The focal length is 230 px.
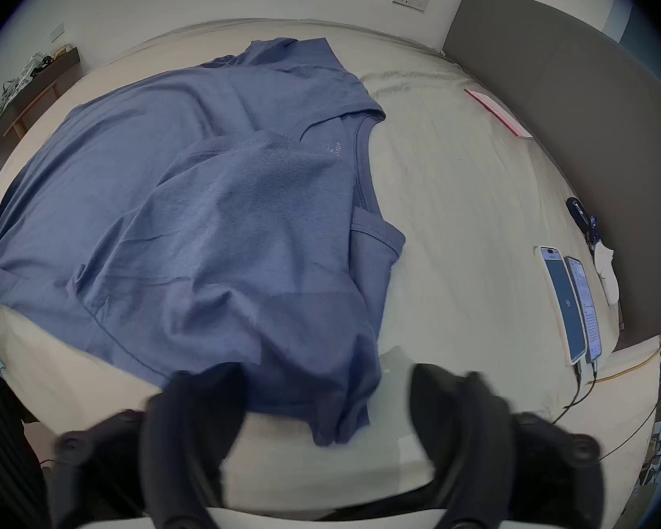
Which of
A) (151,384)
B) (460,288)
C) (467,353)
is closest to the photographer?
(151,384)

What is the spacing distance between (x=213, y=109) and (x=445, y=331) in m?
0.34

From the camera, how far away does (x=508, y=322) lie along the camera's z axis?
15.8 centimetres

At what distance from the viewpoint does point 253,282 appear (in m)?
0.12

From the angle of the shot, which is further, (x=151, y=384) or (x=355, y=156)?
(x=355, y=156)

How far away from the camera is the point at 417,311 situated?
15.0 centimetres

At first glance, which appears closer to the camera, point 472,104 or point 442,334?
point 442,334

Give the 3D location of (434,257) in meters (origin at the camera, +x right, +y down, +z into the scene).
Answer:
(0.084, -0.006, 0.171)

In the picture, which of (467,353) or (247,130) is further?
(247,130)

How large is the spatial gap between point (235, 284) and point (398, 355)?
0.354ft

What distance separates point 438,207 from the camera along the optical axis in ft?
0.64

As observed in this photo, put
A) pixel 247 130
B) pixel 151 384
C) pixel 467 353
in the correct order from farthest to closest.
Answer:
pixel 247 130 → pixel 467 353 → pixel 151 384

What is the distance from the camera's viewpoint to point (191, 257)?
115 mm

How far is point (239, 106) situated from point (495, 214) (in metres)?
0.33

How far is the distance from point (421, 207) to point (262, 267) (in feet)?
0.49

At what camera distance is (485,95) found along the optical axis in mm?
478

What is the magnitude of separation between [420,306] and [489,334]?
72 mm

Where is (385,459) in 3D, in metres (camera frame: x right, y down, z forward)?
(0.035, 0.120, 0.104)

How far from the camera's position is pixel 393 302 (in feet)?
0.49

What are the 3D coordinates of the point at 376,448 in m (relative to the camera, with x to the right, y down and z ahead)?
(0.029, 0.112, 0.107)

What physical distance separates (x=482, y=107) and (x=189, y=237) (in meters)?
0.67

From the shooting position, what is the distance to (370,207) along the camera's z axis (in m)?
0.18

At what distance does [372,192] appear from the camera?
187 millimetres
